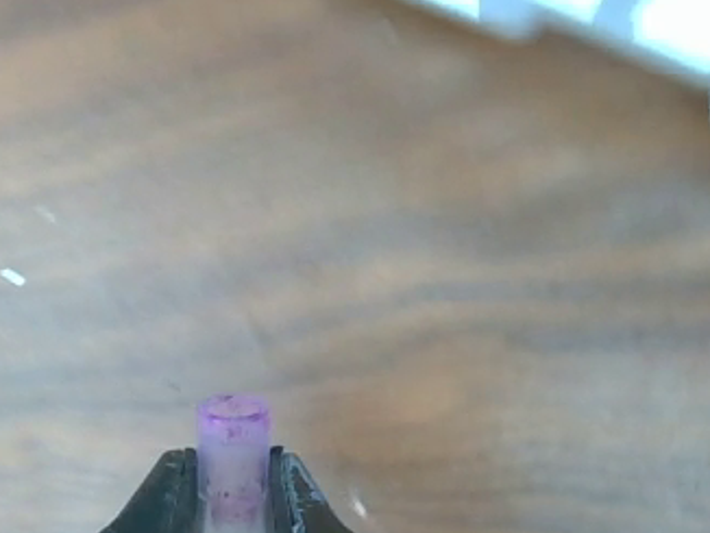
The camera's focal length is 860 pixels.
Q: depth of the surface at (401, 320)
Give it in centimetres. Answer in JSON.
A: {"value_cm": 23.1}
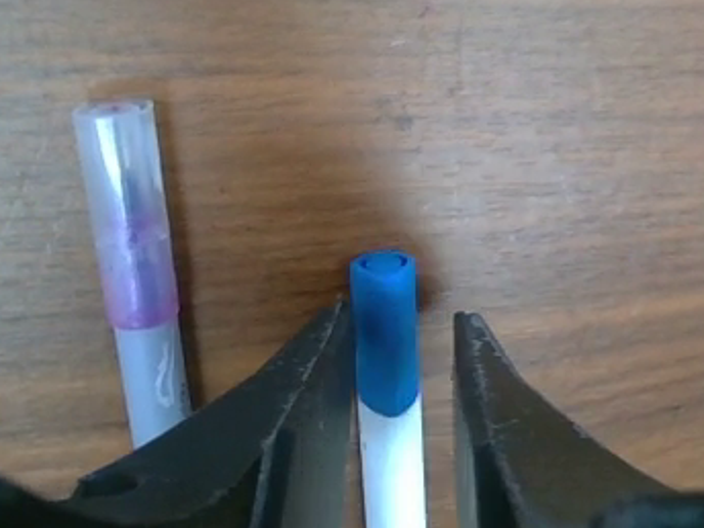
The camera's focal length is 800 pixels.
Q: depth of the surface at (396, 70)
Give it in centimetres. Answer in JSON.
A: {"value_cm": 14.3}
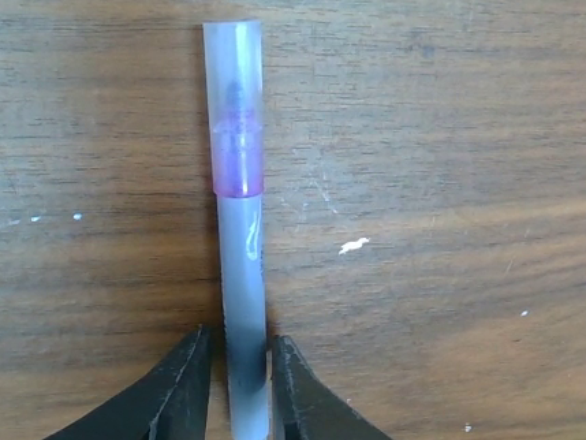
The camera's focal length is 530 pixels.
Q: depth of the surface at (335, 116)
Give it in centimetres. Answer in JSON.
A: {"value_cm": 13.7}
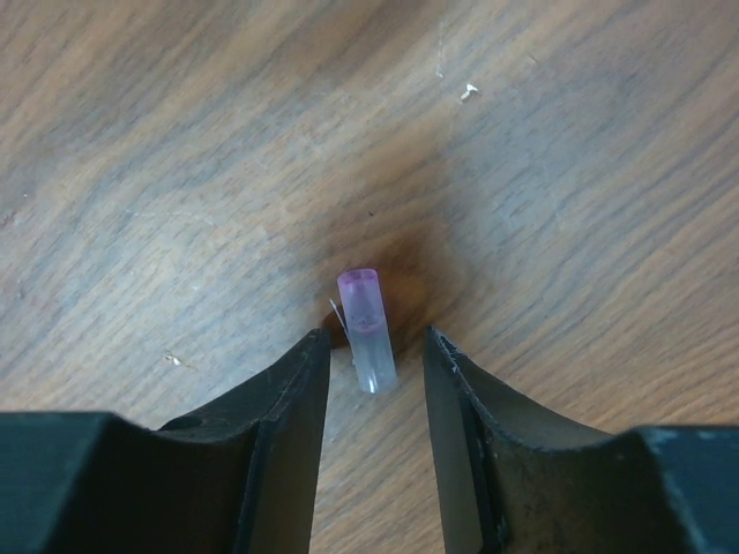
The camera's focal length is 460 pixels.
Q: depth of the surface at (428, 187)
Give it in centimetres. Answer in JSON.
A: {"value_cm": 13.6}
